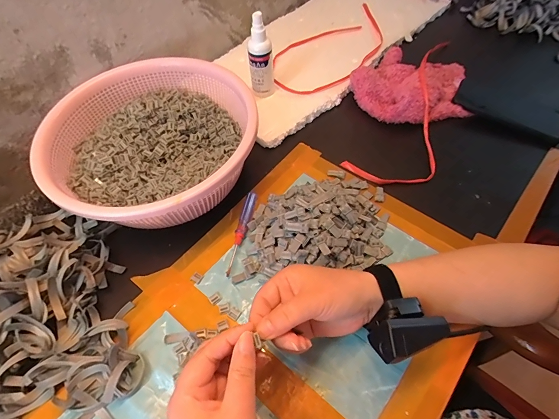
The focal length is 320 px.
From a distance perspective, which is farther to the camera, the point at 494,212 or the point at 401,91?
the point at 401,91

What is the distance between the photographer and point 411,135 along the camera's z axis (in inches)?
19.52

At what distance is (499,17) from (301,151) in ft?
1.369

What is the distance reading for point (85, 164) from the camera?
0.421 meters

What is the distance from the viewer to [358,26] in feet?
1.993

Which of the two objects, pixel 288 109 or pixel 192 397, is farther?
pixel 288 109

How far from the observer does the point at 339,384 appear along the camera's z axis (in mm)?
330

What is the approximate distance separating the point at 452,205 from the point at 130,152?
1.494 feet

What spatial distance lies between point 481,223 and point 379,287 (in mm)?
229

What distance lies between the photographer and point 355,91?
531 millimetres

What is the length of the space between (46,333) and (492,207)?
564 mm

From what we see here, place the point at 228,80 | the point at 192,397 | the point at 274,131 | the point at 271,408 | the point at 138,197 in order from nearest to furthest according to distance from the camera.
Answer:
the point at 192,397, the point at 271,408, the point at 138,197, the point at 228,80, the point at 274,131

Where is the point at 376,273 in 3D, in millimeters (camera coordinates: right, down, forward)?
(98, 65, 326)

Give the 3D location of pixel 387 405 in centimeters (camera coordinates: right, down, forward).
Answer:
(10.7, 19.4, 31.7)

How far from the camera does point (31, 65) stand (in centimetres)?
40.6

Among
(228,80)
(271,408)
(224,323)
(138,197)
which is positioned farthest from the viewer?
(228,80)

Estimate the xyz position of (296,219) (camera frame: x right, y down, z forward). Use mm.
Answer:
(21, 12, 393)

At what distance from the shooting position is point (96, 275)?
39.6cm

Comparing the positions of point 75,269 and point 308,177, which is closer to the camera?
point 75,269

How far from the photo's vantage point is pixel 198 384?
24.2 cm

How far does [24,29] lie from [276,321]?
44.7 centimetres

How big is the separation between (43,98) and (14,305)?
10.72 inches

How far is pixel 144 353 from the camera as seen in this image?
35.1 centimetres
